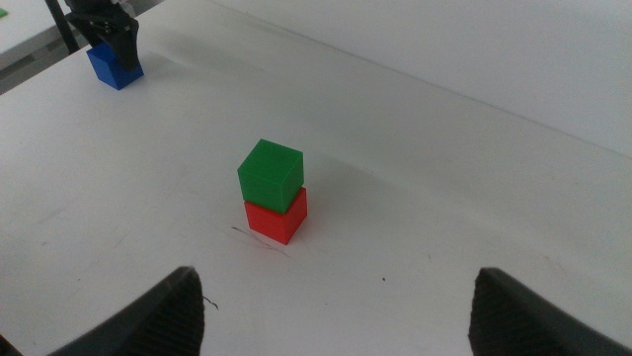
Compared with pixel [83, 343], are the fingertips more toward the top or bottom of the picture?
top
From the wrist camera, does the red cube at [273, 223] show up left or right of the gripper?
left
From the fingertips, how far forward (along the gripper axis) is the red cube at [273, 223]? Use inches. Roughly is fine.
14 in
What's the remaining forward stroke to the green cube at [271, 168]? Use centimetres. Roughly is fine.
32 cm
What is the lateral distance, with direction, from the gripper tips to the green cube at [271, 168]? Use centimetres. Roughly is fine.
left by 5 cm
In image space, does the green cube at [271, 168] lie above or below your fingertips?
above
